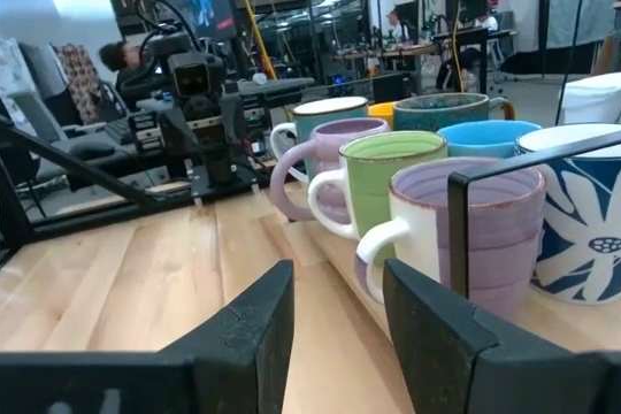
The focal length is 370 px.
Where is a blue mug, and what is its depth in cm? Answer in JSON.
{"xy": [485, 132], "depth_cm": 35.8}
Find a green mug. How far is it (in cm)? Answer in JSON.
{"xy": [373, 170], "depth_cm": 28.0}
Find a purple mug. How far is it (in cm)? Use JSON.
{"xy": [324, 137], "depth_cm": 36.6}
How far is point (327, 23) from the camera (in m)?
4.671
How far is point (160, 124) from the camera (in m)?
0.472
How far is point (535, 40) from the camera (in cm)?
449.1
